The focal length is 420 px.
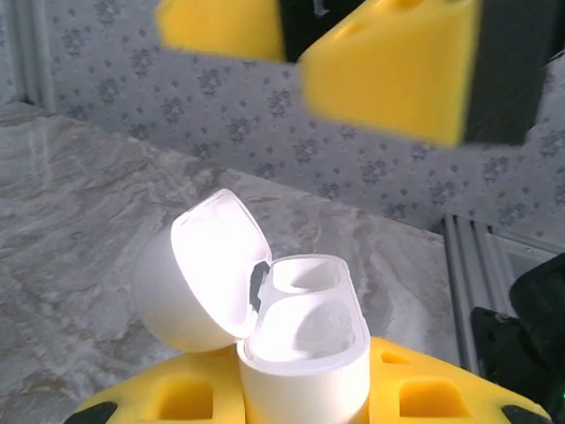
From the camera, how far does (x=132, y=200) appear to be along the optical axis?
0.545 meters

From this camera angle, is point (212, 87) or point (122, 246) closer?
point (122, 246)

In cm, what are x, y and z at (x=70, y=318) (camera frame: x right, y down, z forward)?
(-19.3, 9.6, 38.8)

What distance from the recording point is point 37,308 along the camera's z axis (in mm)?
388

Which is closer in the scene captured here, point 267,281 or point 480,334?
point 267,281

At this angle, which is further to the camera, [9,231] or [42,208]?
[42,208]

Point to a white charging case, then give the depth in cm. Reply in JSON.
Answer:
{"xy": [302, 376], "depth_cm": 5.6}

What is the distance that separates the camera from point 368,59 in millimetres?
81

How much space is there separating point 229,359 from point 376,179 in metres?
0.649

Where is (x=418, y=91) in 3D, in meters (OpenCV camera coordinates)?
(0.028, -0.025, 0.086)

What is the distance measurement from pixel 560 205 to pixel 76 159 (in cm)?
73.0

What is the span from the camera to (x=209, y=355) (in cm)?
7.5

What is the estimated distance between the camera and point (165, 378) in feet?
0.230

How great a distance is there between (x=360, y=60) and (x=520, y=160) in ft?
2.121

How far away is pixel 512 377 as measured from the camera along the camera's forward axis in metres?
0.376

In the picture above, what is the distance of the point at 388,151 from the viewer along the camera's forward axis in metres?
0.667

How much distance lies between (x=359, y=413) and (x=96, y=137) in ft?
2.199

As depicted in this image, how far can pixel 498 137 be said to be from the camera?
101 mm
